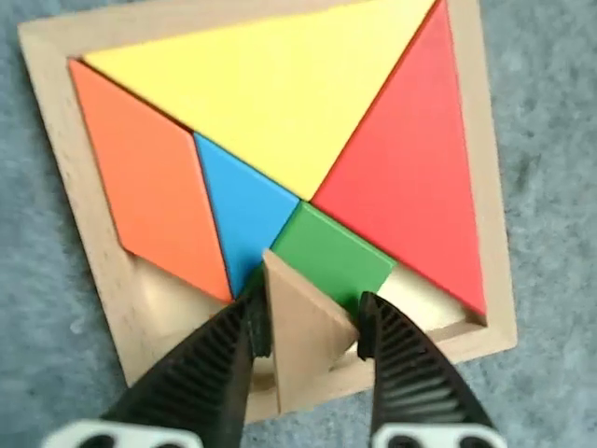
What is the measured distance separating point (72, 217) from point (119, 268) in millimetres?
21

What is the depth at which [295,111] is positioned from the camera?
0.374ft

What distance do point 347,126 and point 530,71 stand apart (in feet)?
0.21

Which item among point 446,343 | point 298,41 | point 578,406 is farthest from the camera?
point 578,406

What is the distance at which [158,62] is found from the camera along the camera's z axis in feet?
0.35

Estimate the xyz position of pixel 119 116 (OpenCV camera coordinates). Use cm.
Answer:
(-4.8, -2.7, 10.7)

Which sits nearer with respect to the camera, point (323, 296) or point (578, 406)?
point (323, 296)

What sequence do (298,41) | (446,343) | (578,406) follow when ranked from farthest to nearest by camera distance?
(578,406)
(446,343)
(298,41)

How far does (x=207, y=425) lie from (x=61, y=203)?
0.08 m

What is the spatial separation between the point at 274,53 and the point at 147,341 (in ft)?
0.28

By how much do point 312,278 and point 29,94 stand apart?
91 mm

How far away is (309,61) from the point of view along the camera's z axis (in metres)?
0.11

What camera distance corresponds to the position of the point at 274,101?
113mm

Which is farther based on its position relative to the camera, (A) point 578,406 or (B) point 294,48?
(A) point 578,406

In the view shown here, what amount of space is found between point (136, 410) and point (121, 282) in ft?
0.15

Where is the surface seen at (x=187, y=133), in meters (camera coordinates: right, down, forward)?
(-0.032, -0.024, 0.110)

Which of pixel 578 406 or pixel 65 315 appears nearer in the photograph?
pixel 65 315

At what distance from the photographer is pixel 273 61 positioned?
0.11 meters

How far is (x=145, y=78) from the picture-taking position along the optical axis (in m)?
0.11

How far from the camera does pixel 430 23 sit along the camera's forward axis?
0.382ft

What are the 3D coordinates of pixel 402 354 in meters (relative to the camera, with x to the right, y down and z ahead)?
(0.021, 0.029, 0.096)

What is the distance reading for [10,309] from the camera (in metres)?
0.12

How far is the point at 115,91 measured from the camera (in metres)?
0.11
